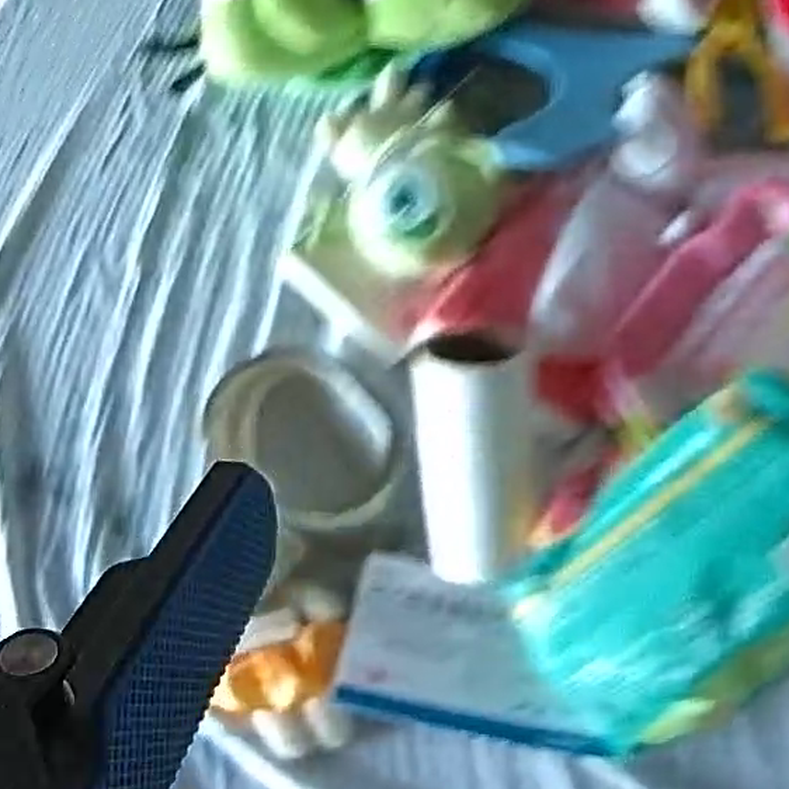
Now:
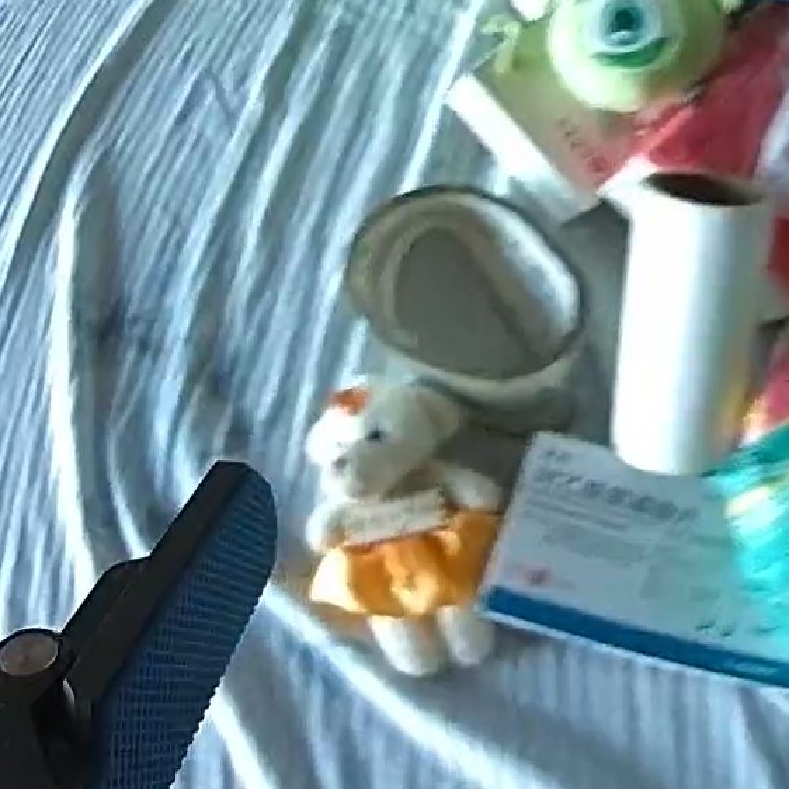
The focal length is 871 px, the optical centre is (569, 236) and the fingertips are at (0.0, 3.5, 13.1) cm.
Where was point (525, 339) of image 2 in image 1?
[357, 475]
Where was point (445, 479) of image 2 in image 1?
[296, 597]
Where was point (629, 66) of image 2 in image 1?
[412, 240]
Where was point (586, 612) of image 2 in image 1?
[418, 701]
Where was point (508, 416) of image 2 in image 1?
[344, 542]
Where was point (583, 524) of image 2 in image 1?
[410, 628]
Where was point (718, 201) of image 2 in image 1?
[480, 360]
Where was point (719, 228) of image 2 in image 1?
[481, 383]
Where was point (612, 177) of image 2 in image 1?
[413, 334]
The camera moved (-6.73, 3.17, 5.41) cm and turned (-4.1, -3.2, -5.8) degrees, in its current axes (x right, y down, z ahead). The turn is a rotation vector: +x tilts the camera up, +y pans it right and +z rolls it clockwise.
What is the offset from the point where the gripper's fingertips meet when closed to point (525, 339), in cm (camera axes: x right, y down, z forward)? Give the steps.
In image 1: (357, 475)
Lens distortion: too large to triangulate
Depth by eye ≈ 32.7 cm
Right of the camera = (x − centre x) × depth / focal length = (525 − 569) × 32.7 / 871 = -1.7 cm
Down from the camera = (y − centre y) × depth / focal length = (339 − 236) × 32.7 / 871 = 3.9 cm
From the fingertips = (right, down, depth) − fingertips = (-1.7, 3.9, 32.7) − (0.0, 3.5, 13.1) = (-1.7, 0.4, 19.6) cm
Between the fingers? no
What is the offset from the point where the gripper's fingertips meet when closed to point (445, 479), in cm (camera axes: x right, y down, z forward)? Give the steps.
In image 1: (296, 597)
Lens distortion: too large to triangulate
Depth by eye ≈ 30.1 cm
Right of the camera ≈ -4.4 cm
Down from the camera ≈ 8.7 cm
From the fingertips = (right, down, depth) − fingertips = (-4.4, 8.7, 30.1) − (0.0, 3.5, 13.1) = (-4.4, 5.2, 17.0) cm
Between the fingers? no
